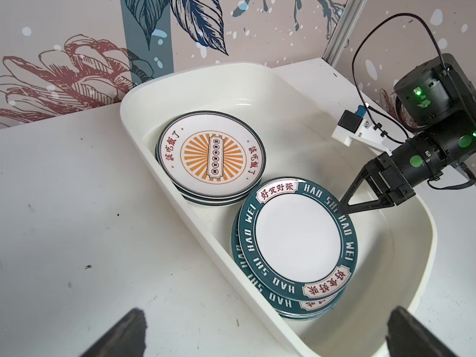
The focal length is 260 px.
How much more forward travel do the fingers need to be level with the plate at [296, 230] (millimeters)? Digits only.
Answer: 260
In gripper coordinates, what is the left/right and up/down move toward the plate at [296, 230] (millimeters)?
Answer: right 52, then down 170
